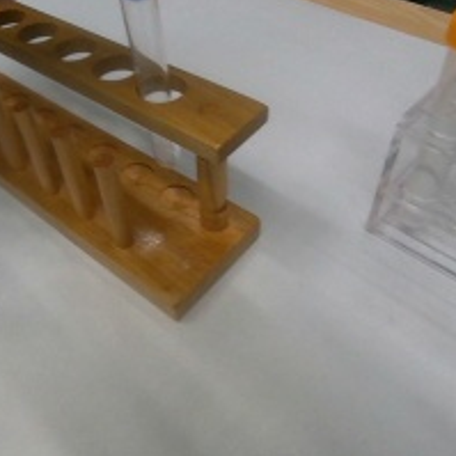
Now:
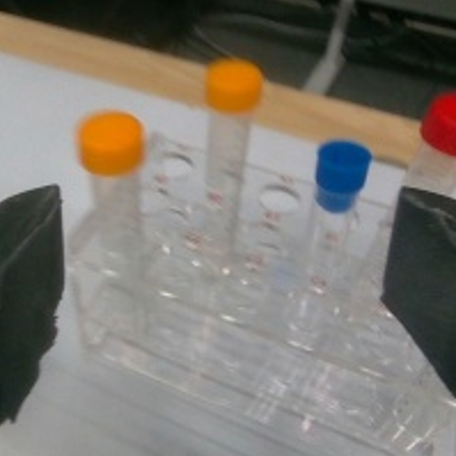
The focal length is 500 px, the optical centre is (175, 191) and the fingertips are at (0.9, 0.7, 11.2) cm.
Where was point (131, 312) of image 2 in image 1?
[429, 197]
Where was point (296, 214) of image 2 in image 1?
out of view
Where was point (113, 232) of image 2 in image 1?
[444, 112]
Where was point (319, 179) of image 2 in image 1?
out of view
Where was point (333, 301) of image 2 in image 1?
out of view
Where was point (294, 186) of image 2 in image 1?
out of view
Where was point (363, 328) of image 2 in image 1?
out of view
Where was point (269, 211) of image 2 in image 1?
out of view
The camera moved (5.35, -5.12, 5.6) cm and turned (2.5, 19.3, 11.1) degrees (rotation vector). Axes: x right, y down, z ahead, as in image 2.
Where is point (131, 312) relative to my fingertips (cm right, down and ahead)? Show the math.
In image 1: (429, 197)
Lens distortion: small
Corrected for the turn = (429, 197) rotated by (-2.5, -19.3, -11.1) degrees = (242, 188)
Shift in y = 188 - 312 = -124 px
Pixels from centre = 188 - 191 = -3 px
Depth = (focal length · move down - pixels from centre · move ahead) / shift = (500 · (-5.12) - (-3) · 5.6) / (-124) = (-2560 - (-16.8)) / (-124) = -2543.2 / (-124) = 20.5 cm
Right of the camera = (x - centre x) · depth / focal length = (131 - 175) · 20.5 / 500 = -1.8 cm
Down from the camera = (y - centre y) · depth / focal length = (312 - 191) · 20.5 / 500 = 5.0 cm
Offset = (right, down, depth) - fingertips = (-1.8, 5.0, 20.5) - (0.9, 0.7, 11.2) = (-2.7, 4.3, 9.3) cm
Between the fingers? no
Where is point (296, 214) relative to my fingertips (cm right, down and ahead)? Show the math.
In image 1: out of view, so can't triangulate
Depth ≈ 20.2 cm
Right of the camera = (x - centre x) · depth / focal length = (296 - 175) · 20.2 / 500 = 4.9 cm
Down from the camera = (y - centre y) · depth / focal length = (214 - 191) · 20.2 / 500 = 0.9 cm
Offset = (right, down, depth) - fingertips = (4.9, 0.9, 20.2) - (0.9, 0.7, 11.2) = (4.0, 0.2, 9.0) cm
Between the fingers? no
